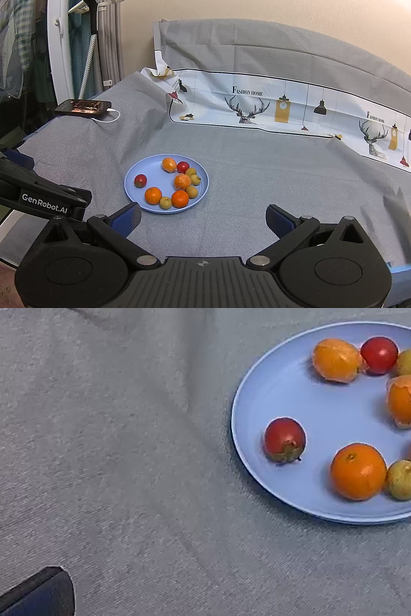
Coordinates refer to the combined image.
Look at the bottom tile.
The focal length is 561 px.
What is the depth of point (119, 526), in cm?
30.2
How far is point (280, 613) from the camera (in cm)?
33.4
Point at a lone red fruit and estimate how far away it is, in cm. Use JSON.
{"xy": [283, 439], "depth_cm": 40.1}
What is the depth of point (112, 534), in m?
0.297
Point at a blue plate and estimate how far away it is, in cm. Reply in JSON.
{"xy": [275, 397], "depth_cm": 44.9}
